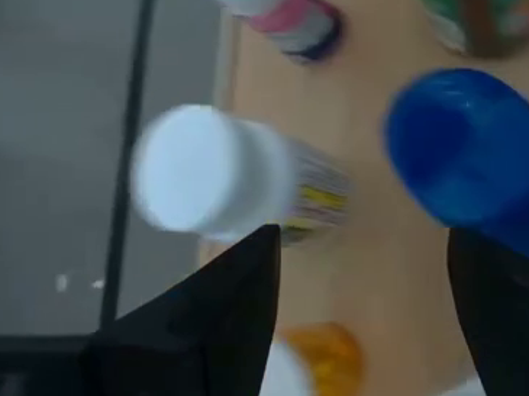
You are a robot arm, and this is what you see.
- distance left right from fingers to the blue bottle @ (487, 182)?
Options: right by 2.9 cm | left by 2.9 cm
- right by 2.9 cm
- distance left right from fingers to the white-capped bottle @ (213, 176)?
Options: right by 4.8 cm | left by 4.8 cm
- left by 4.8 cm
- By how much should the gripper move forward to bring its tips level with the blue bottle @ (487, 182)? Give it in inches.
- 0.5 in
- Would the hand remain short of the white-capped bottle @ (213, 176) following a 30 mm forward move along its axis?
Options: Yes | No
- Yes
